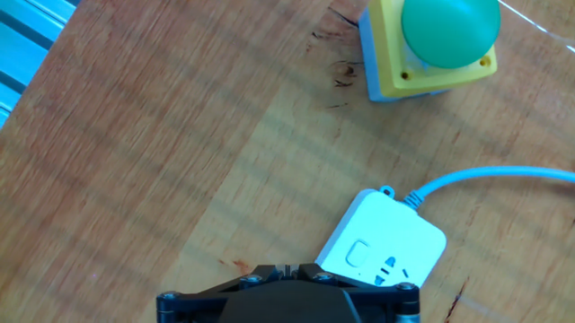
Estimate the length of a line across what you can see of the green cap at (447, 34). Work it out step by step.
Actual span: about 5.7 cm
Edges: (404, 34), (497, 34)
Span in the image = 497 - 404 = 93 px
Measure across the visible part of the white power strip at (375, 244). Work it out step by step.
Actual span: about 7.6 cm
Edges: (340, 222), (427, 276)
Span in the image = sqrt((427 - 340)^2 + (276 - 222)^2) = 102 px
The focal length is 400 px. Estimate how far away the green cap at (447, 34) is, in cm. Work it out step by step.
Depth = focal length * actual span / span in the image = 400 * 5.7 / 93 = 24.5 cm
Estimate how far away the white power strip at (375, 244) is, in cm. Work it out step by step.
Depth = focal length * actual span / span in the image = 400 * 7.6 / 102 = 29.8 cm
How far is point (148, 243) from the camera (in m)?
0.32
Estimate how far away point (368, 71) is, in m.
0.32
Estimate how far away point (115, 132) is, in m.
0.32
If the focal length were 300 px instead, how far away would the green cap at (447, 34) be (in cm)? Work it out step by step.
Depth = focal length * actual span / span in the image = 300 * 5.7 / 93 = 18.4 cm
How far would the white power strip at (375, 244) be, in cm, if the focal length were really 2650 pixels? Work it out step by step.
Depth = focal length * actual span / span in the image = 2650 * 7.6 / 102 = 197.5 cm
